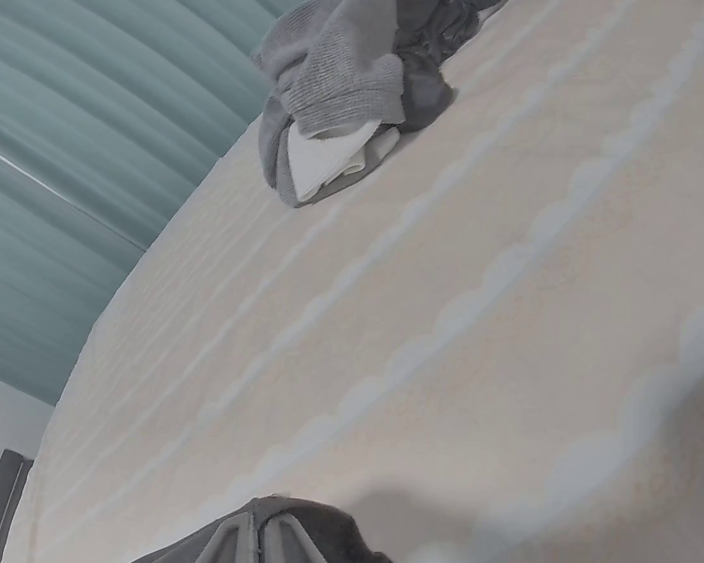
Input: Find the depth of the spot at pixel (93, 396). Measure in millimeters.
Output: 497 millimeters
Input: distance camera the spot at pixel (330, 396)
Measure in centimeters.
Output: 15.9 centimeters
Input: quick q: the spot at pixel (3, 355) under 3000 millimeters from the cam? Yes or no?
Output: yes
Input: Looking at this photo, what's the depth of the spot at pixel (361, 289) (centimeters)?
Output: 19.4 centimeters
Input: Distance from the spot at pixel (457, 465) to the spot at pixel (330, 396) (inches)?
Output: 2.8 inches
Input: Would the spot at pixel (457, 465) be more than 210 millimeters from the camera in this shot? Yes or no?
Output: no
